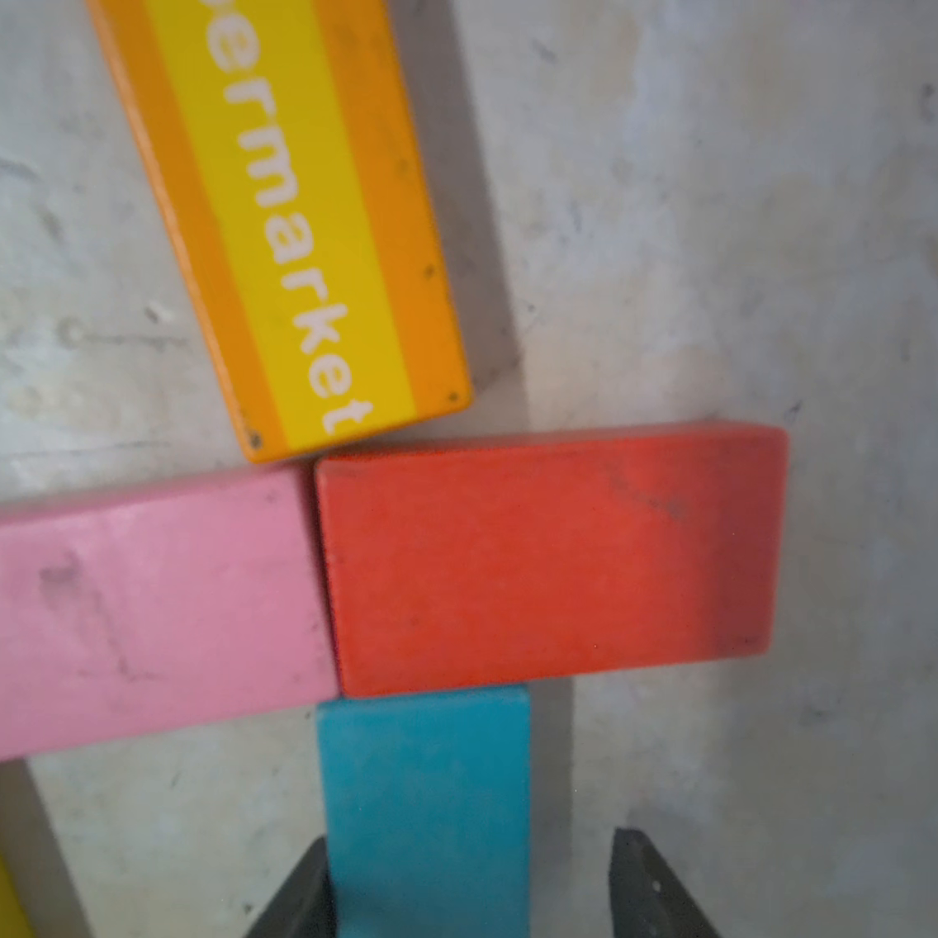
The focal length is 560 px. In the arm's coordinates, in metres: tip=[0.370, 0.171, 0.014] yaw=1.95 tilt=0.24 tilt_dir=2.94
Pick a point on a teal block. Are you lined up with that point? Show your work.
Teal block: pixel (424, 758)
Spot straight below the gripper: (488, 835)
Gap right in the picture ≈ -0.011 m
Gap up in the picture ≈ 0.026 m
Picture right, in the arm's axes = (cos(yaw), sin(yaw)) = (cos(1.95), sin(1.95)) = (-0.370, 0.929)
Picture up, in the arm's axes = (-sin(yaw), cos(yaw)) = (-0.929, -0.370)
Move = gap right * picture right + gap up * picture up = -0.011 * (-0.370, 0.929) + 0.026 * (-0.929, -0.370) = (-0.020, -0.020) m
Goal = tip + move = (0.370, 0.171) + (-0.020, -0.020) = (0.350, 0.151) m
Length of the move = sqrt((-0.020)^2 + (-0.020)^2) = 0.028 m
Lined up (within 0.02 m)? 0.028 >= 0.02, so no
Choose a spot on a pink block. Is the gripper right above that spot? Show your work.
Pink block: pixel (1, 634)
Spot straight below the gripper: (488, 835)
Gap right in the picture ≈ -0.060 m
Gap up in the picture ≈ 0.044 m
Picture right, in the arm's axes = (cos(yaw), sin(yaw)) = (cos(1.95), sin(1.95)) = (-0.370, 0.929)
Picture up, in the arm's axes = (-sin(yaw), cos(yaw)) = (-0.929, -0.370)
Move = gap right * picture right + gap up * picture up = -0.060 * (-0.370, 0.929) + 0.044 * (-0.929, -0.370) = (-0.019, -0.072) m
Goal = tip + move = (0.370, 0.171) + (-0.019, -0.072) = (0.351, 0.099) m
Length of the move = sqrt((-0.019)^2 + (-0.072)^2) = 0.074 m
Lined up (within 0.02 m)? 0.074 >= 0.02, so no
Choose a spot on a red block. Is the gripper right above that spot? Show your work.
Red block: pixel (523, 559)
Spot straight below the gripper: (488, 835)
Gap right in the picture ≈ 0.002 m
Gap up in the picture ≈ 0.051 m
Picture right, in the arm's axes = (cos(yaw), sin(yaw)) = (cos(1.95), sin(1.95)) = (-0.370, 0.929)
Picture up, in the arm's axes = (-sin(yaw), cos(yaw)) = (-0.929, -0.370)
Move = gap right * picture right + gap up * picture up = 0.002 * (-0.370, 0.929) + 0.051 * (-0.929, -0.370) = (-0.048, -0.017) m
Goal = tip + move = (0.370, 0.171) + (-0.048, -0.017) = (0.322, 0.154) m
Length of the move = sqrt((-0.048)^2 + (-0.017)^2) = 0.051 m
Lined up (within 0.02 m)? 0.051 >= 0.02, so no
